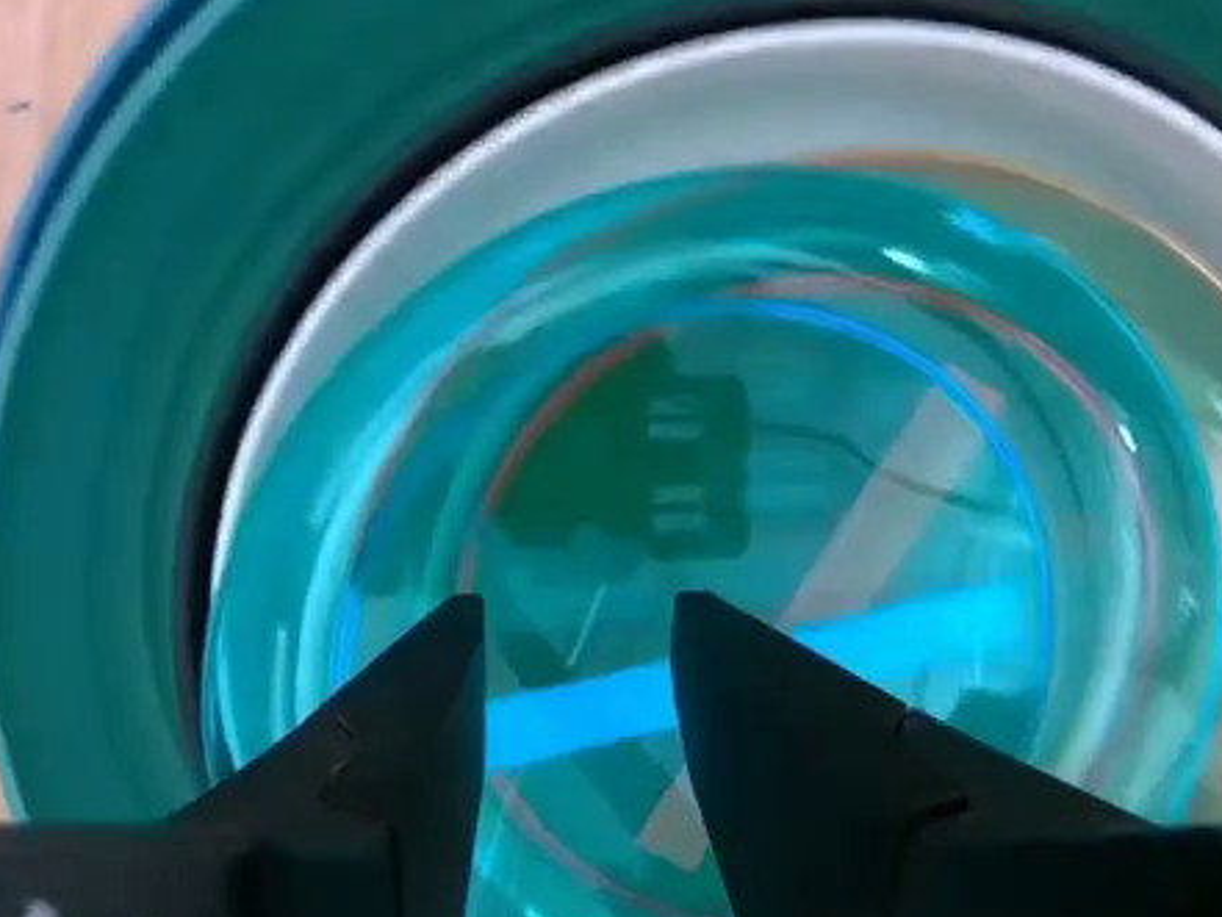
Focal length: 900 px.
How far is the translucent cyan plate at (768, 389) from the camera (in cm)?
14.0
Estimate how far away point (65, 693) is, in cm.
14.0
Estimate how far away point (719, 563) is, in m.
0.154
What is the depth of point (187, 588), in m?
0.142
